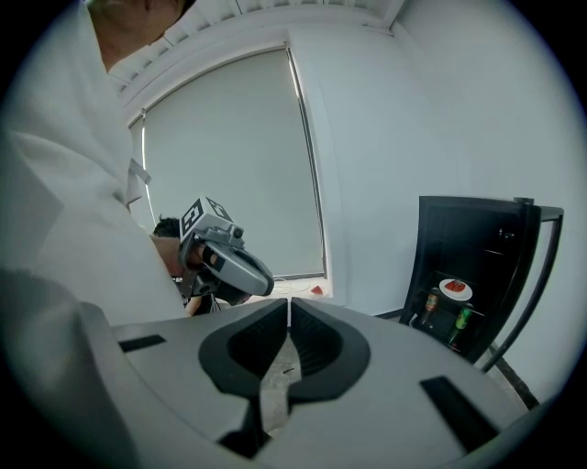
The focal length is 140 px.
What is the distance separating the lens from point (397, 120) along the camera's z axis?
1.333 feet

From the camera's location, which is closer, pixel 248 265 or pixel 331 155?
pixel 248 265

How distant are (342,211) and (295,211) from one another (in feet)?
0.663

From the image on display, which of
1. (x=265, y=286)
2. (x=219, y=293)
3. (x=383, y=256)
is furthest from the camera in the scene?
(x=383, y=256)

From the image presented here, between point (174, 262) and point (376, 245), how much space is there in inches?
28.75

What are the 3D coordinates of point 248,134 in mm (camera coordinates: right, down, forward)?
(-183, -400, 477)

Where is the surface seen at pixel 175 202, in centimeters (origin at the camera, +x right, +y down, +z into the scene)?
(-57.4, -14.6, 54.9)

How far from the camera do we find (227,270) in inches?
5.78

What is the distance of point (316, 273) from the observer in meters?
0.732

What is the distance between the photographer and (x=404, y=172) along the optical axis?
48.5 cm

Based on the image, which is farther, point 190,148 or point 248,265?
point 190,148

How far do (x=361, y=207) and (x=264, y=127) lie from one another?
524 mm

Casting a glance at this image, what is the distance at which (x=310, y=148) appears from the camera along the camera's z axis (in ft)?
1.679

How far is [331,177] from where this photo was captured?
0.537m

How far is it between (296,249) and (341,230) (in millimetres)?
232

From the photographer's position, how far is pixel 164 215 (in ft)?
1.856

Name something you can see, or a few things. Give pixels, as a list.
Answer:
- brown bottle (429,302)
- green bottle (462,319)

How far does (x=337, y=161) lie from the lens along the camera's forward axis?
1.694ft
